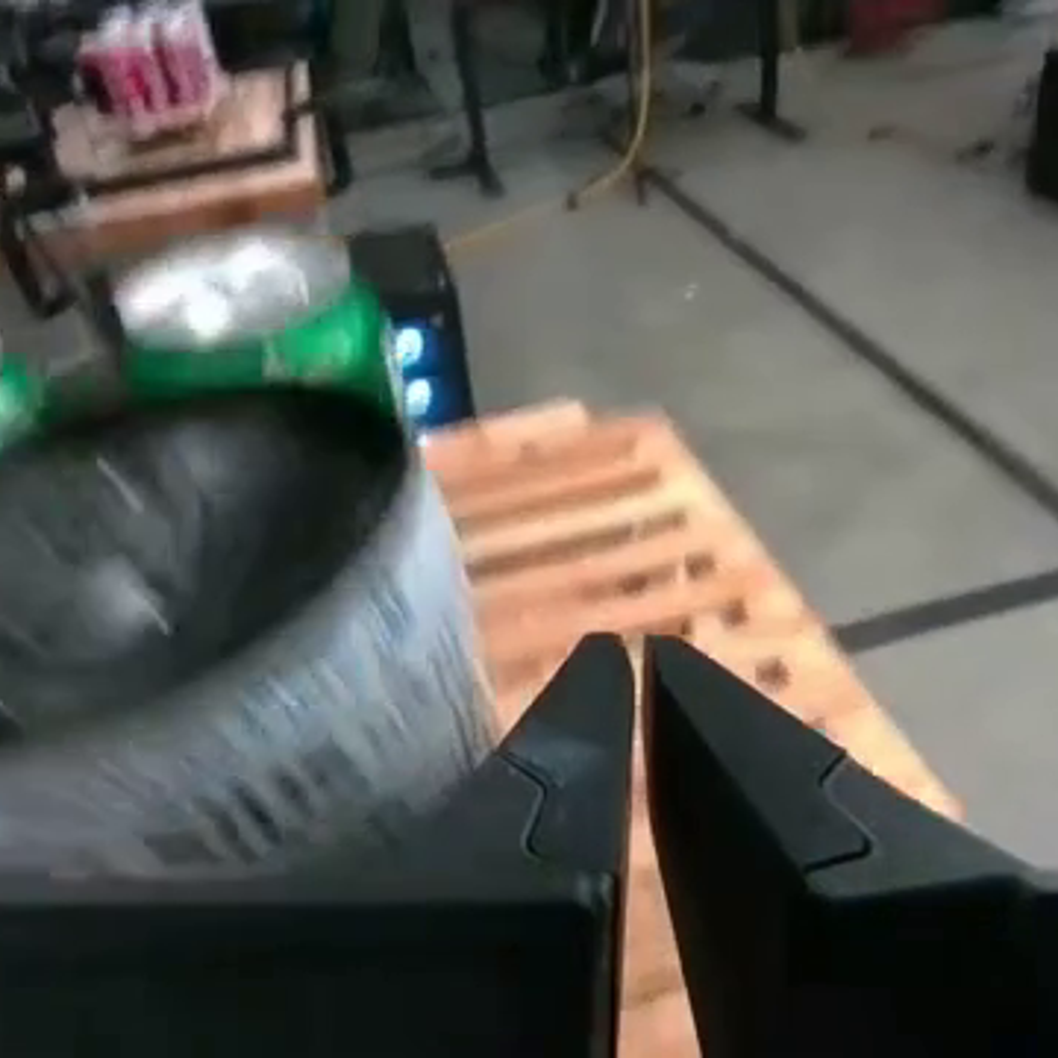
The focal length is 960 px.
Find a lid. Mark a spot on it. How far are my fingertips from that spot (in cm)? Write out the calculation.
Where the fingertips would meet: at (654, 683), depth ≈ 10.9 cm
Lid: at (251, 280), depth ≈ 22.3 cm
Forward = object depth - fingertip depth = 22.3 - 10.9 = 11.4 cm
Right of the fingertips ≈ -8.3 cm
Down from the fingertips ≈ -7.4 cm
Straight-line distance = √(forward² + right² + down²) = √(11.4² + (-8.3)² + (-7.4)²) = 15.9 cm
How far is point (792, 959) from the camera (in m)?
0.059
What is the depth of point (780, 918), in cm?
6.1
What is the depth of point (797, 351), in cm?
256.2
